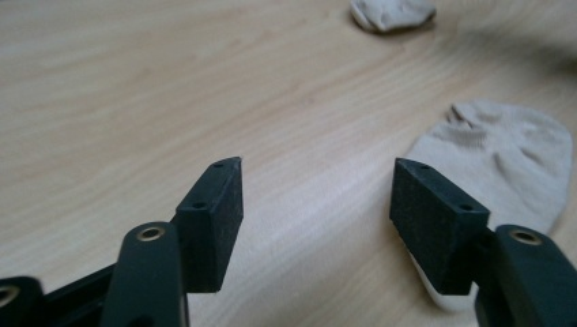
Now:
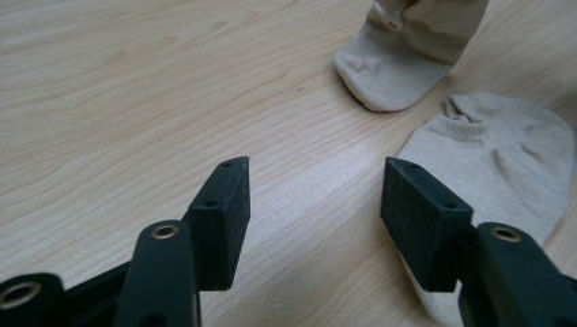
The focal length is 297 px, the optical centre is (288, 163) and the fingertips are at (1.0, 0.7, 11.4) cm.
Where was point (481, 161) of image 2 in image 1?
[482, 164]
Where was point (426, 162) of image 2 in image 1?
[433, 165]
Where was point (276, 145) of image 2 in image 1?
[291, 151]
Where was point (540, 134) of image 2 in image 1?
[540, 138]
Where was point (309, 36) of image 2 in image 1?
[319, 51]
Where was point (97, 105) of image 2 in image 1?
[127, 117]
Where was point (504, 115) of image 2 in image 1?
[504, 121]
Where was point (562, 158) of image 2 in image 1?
[561, 160]
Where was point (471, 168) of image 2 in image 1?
[473, 170]
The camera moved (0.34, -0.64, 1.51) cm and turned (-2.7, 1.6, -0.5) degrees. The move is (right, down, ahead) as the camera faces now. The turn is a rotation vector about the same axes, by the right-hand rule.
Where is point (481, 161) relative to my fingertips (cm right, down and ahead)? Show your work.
In image 1: (482, 164)
Lens distortion: small
Without the rotation = (482, 164) rotated by (2.7, -1.6, 0.5) degrees = (471, 152)
Parallax in x = 471 − 481 = -10 px
Pixels from centre = 471 − 288 = 183 px
Depth = (focal length × move right − pixels from centre × move ahead) ÷ parallax = (297 × 0.34 − 183 × 1.51) ÷ (-10) = (100.98 − 276.33) ÷ (-10) = -175.35 ÷ (-10) = 17.5 cm
Right of the camera = (x − centre x) × depth ÷ focal length = (481 − 288) × 17.5 ÷ 297 = 11.4 cm
Down from the camera = (y − centre y) × depth ÷ focal length = (161 − 163) × 17.5 ÷ 297 = -0.1 cm
From the fingertips = (right, down, depth) − fingertips = (11.4, -0.1, 17.5) − (1.0, 0.7, 11.4) = (10.4, -0.8, 6.1) cm
Between the fingers? no
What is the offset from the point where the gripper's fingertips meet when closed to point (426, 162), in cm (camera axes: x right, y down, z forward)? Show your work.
In image 1: (433, 165)
Lens distortion: small
Without the rotation = (433, 165) rotated by (2.7, -1.6, 0.5) degrees = (423, 152)
Parallax in y = 152 − 162 = -10 px
Pixels from centre = 152 − 163 = -11 px
Depth = (focal length × move down − pixels from centre × move ahead) ÷ parallax = (297 × (-0.64) − (-11) × 1.51) ÷ (-10) = (-190.08 − (-16.61)) ÷ (-10) = -173.47 ÷ (-10) = 17.3 cm
Right of the camera = (x − centre x) × depth ÷ focal length = (426 − 288) × 17.3 ÷ 297 = 8.0 cm
Down from the camera = (y − centre y) × depth ÷ focal length = (162 − 163) × 17.3 ÷ 297 = -0.1 cm
From the fingertips = (right, down, depth) − fingertips = (8.0, -0.1, 17.3) − (1.0, 0.7, 11.4) = (7.0, -0.8, 5.9) cm
Between the fingers? no
